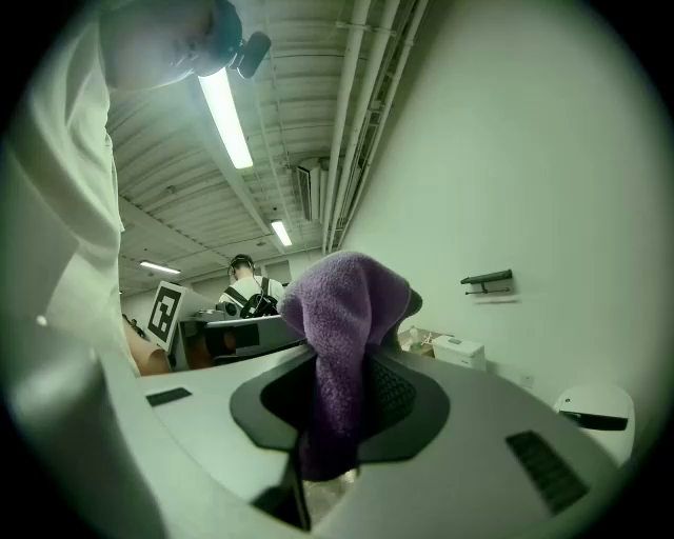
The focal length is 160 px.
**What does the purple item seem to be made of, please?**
Soft, fluffy fabric

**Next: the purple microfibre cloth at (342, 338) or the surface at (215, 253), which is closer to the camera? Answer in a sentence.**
Comparing how far the purple microfibre cloth at (342, 338) and the surface at (215, 253) are from the camera, the nearer is the purple microfibre cloth at (342, 338).

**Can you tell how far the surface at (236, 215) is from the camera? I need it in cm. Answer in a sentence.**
The picture puts the surface at (236, 215) at a depth of 237.5 centimetres.

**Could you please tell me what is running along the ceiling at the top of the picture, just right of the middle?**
White pipes

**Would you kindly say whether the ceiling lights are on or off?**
On

